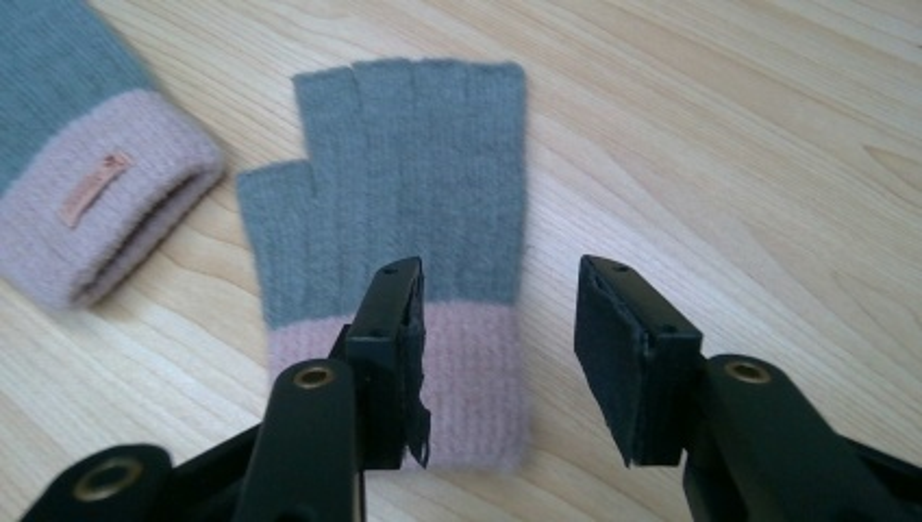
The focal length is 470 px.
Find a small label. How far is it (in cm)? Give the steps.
Location: (116, 162)
Opposite edges: (64, 218), (123, 152)
Size in pixels = sqrt((123 - 64)**2 + (218 - 152)**2) = 89 px
Physical size ~ 3.1 cm
Distance from the camera = focal length * physical size / size in pixels = 470 * 3.1 / 89 = 16.4 cm
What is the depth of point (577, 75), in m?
0.197
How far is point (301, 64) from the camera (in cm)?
20.3
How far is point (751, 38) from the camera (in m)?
0.199
